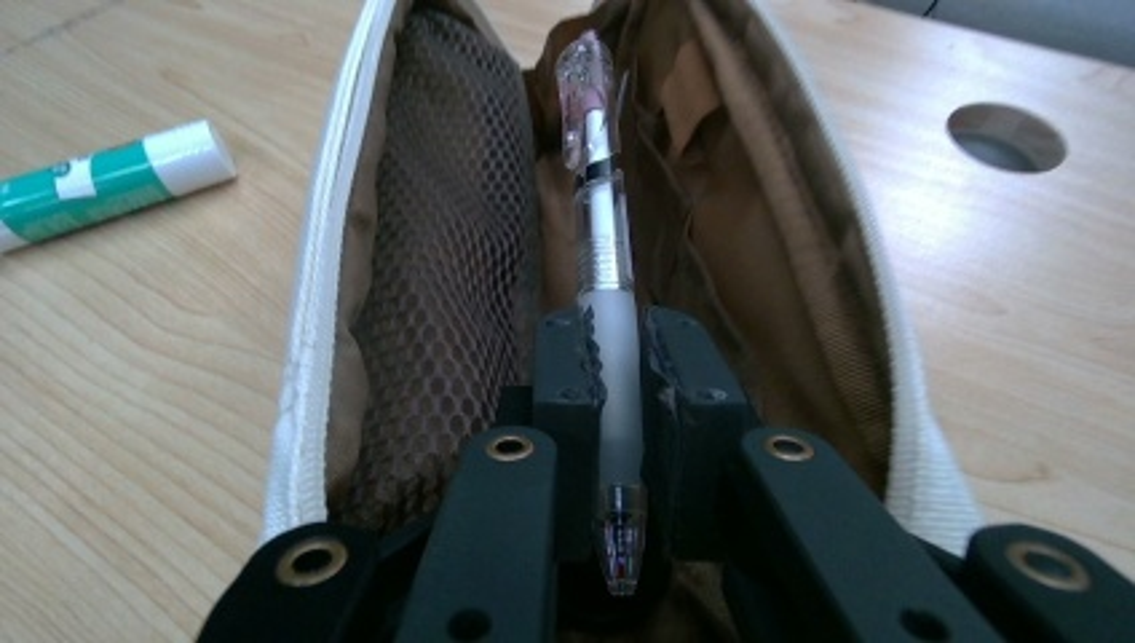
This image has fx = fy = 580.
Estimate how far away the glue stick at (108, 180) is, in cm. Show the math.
Physical size ≈ 2.5 cm
Edge pixels: (99, 150), (119, 214)
Size in pixels = √((119 - 99)² + (214 - 150)²) = 67 px
Distance = focal length · physical size / size in pixels = 580 · 2.5 / 67 = 21.6 cm
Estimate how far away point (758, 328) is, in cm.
12.7
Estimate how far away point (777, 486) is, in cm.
6.4
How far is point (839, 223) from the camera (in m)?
0.102
